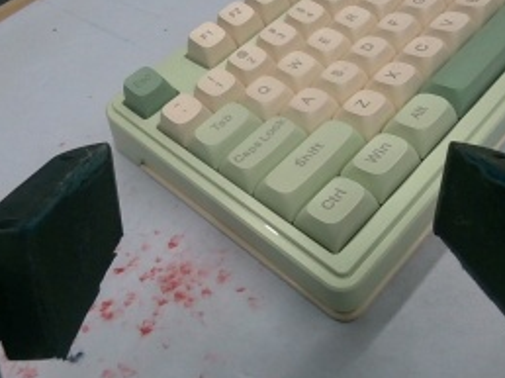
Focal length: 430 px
### how far away is the green space bar seen at (464,77) from the keyboard seen at (370,61)
I need it in mm. A rough figure will do. Answer in a sentence.
The keyboard seen at (370,61) and the green space bar seen at (464,77) are 35 mm apart.

### Would the Ctrl key seen at (341,208) make it through a 35 mm-wide passage? Return a boolean.
True

### What's the distance to the green space bar from the camera position? I need it in mm. A rough figure will do. Answer in a sentence.
Measured from the camera, the green space bar is 154 mm away.

### If you measured from the camera, would the Ctrl key seen at (341,208) or the keyboard be closer? Answer in a sentence.
Of the Ctrl key seen at (341,208) and the keyboard, the camera is closer to the Ctrl key.

